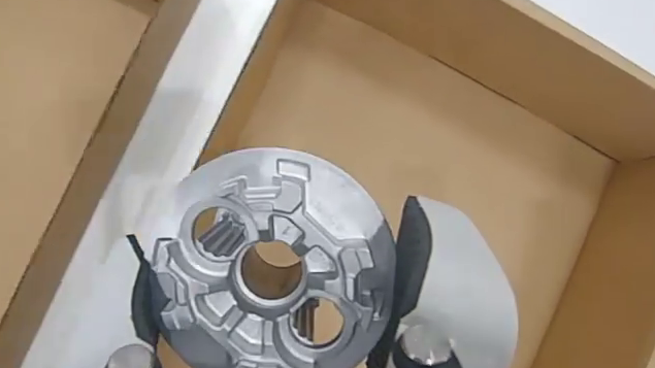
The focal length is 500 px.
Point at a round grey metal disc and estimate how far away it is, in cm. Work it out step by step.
Position in the image: (249, 338)
Edge pixels: (155, 271), (394, 271)
Size in pixels = 394 − 155 = 239 px
True size ≈ 5.4 cm
Depth = focal length × true size / size in pixels = 500 × 5.4 / 239 = 11.3 cm
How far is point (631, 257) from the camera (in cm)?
26.4
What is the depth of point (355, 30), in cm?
27.3
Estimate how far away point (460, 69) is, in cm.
27.5
